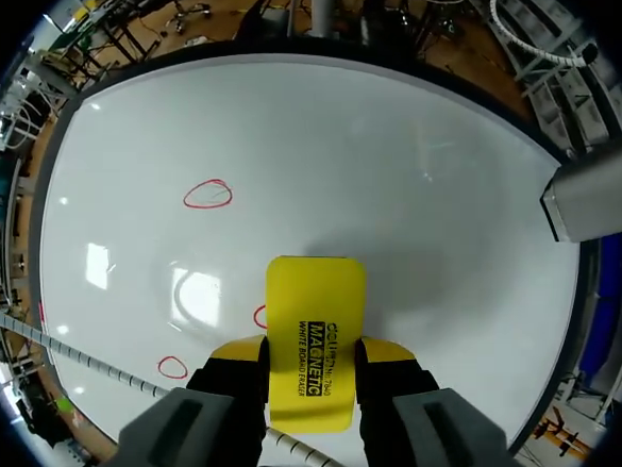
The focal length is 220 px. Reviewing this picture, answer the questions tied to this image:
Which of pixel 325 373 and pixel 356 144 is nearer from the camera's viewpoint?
pixel 325 373

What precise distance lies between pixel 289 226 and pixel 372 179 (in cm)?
7.1

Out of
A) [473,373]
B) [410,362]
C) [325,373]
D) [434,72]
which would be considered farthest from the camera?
[434,72]

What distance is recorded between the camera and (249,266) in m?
0.157

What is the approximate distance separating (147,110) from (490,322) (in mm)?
419

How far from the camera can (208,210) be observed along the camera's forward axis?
0.528 feet

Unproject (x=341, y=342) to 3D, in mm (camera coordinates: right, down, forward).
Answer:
(15, 52, 99)

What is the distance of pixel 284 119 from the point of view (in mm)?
166

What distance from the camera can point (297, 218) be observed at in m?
0.159

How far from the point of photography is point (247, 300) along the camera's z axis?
0.155 metres

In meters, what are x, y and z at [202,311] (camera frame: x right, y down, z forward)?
(-0.086, 0.060, 0.154)

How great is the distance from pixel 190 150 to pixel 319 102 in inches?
4.62

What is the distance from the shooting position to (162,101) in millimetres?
173

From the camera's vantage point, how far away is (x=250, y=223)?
159mm

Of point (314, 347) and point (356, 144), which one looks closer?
point (314, 347)

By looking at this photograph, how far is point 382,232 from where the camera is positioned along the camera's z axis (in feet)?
0.517

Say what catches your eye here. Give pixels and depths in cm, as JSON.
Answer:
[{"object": "eraser", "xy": [317, 322], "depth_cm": 10.0}]

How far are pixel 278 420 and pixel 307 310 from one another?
0.234 feet
